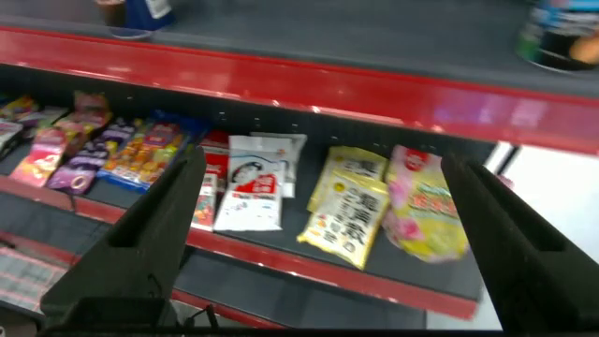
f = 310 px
foreground pick, the yellow snack bag at 342,227 vs the patterned can: the patterned can
the yellow snack bag at 342,227 aperture needed: 11.7 cm
